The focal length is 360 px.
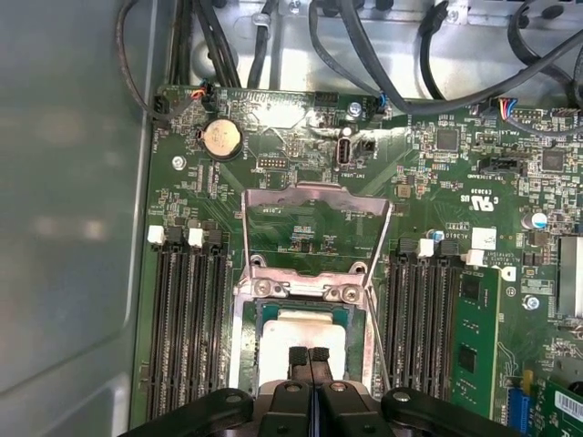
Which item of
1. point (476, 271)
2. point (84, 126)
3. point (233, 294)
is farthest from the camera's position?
point (233, 294)

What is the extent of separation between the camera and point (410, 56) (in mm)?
211

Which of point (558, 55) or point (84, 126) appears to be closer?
point (84, 126)

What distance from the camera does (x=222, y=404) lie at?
99mm

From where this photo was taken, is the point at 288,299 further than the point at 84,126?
Yes

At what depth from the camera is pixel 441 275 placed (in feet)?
0.625

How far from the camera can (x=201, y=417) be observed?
0.093m

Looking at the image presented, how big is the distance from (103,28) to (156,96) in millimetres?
44

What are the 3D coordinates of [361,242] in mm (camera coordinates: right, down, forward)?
(39, 11, 195)

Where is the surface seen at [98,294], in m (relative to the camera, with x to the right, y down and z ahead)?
(-0.085, 0.032, 0.160)

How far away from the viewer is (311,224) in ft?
0.643

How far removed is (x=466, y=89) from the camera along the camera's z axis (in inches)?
8.30

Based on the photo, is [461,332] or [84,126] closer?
[84,126]

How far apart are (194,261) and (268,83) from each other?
0.113 meters

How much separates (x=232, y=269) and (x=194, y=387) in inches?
2.60

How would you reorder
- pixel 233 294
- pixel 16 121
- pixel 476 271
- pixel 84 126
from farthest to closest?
pixel 233 294
pixel 476 271
pixel 84 126
pixel 16 121

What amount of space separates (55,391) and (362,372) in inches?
5.49

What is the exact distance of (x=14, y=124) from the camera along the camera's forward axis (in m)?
0.102

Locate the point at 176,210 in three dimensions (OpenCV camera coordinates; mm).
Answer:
(-62, -6, 198)

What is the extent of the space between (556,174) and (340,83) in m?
0.129

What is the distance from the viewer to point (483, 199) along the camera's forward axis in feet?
0.640

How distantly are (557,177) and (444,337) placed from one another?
10.7 centimetres

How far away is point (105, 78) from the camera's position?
0.152 m
